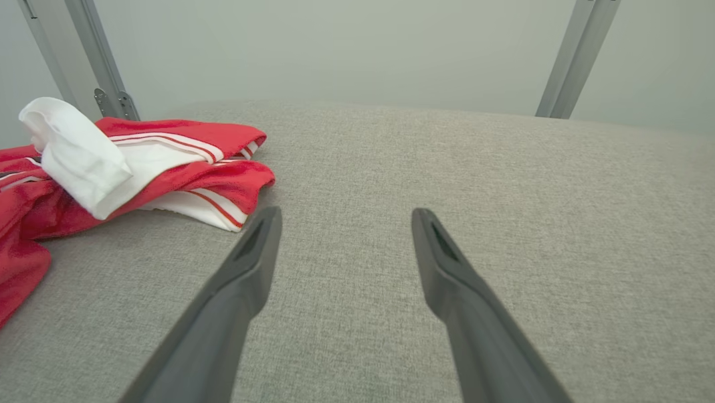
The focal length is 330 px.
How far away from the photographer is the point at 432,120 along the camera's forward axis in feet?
1.256

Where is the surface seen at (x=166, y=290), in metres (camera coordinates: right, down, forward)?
(-0.114, 0.053, 0.186)

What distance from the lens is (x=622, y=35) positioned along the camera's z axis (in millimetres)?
596

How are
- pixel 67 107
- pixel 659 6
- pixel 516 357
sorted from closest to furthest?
pixel 516 357 → pixel 67 107 → pixel 659 6

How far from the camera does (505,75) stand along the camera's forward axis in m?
0.656

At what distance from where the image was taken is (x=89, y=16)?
0.643m

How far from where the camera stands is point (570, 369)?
6.45 inches

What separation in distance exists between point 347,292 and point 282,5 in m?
0.616

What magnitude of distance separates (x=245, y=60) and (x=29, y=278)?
24.16 inches

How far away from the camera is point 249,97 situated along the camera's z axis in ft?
2.395

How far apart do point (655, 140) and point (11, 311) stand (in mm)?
574

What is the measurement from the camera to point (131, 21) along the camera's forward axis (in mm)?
648

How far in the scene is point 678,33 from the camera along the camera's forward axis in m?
0.581

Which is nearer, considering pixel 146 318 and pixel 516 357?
pixel 516 357

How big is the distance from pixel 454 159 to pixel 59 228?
31.5 cm

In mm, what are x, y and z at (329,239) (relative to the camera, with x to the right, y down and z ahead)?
(-19, 25, 219)

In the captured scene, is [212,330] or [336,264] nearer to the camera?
[212,330]

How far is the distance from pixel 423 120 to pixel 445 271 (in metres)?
0.318

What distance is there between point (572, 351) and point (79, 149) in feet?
0.978

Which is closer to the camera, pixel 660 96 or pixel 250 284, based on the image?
pixel 250 284

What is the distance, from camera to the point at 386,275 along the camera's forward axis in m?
0.199

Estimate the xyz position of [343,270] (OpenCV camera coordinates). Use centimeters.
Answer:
(-0.9, 4.2, 20.1)

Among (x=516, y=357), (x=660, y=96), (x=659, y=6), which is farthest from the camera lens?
(x=660, y=96)
